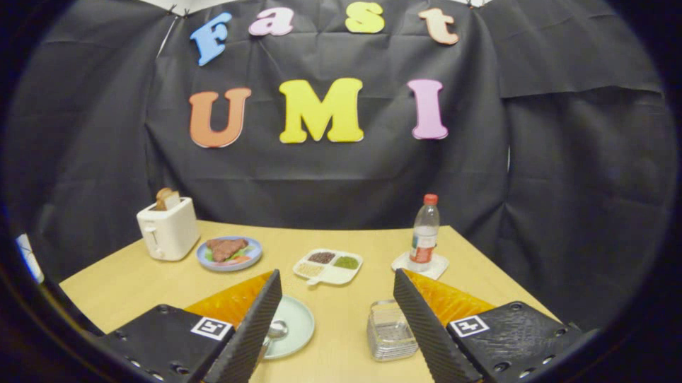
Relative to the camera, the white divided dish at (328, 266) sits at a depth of 552 millimetres.
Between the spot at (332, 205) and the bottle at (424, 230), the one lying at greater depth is the spot at (332, 205).
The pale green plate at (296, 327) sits 328 millimetres from the camera.
